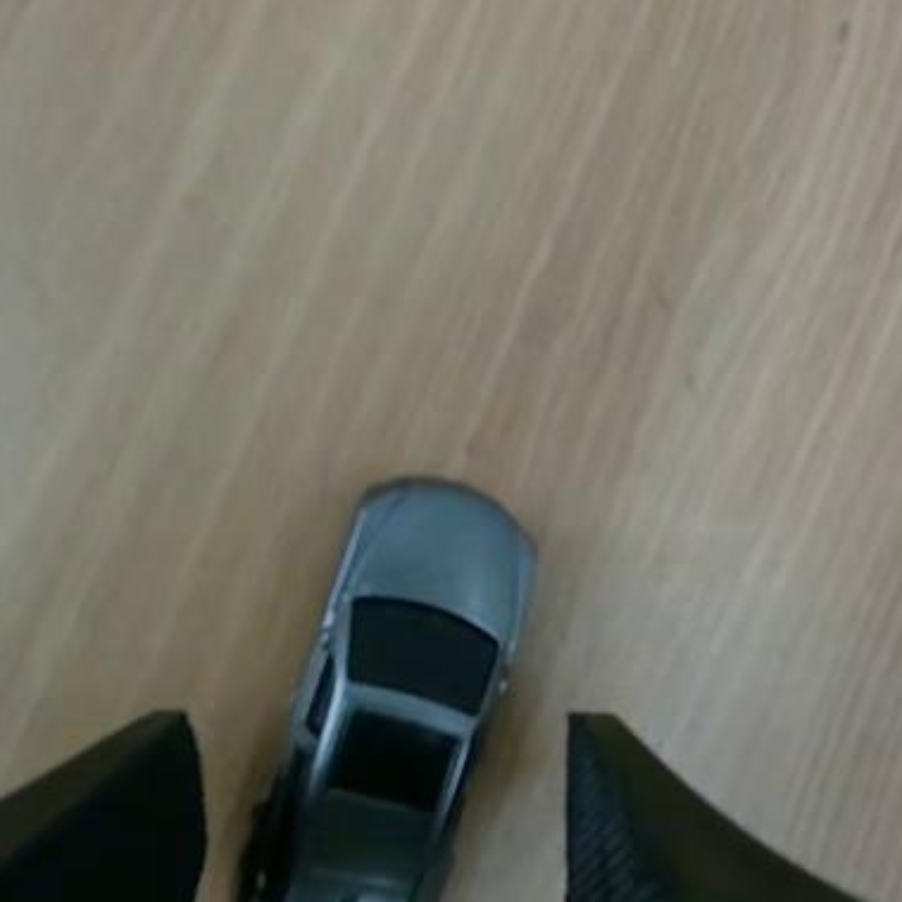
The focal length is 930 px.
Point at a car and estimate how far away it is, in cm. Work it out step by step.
Pixel: (351, 843)
Edges: (296, 705), (475, 764)
Size in pixels = √((475 - 296)² + (764 - 705)²) = 188 px
Real size ≈ 2.4 cm
Distance from the camera = focal length × real size / size in pixels = 930 × 2.4 / 188 = 11.9 cm
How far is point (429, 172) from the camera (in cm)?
14.0
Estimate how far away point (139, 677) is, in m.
0.130
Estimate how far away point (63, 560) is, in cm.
12.9
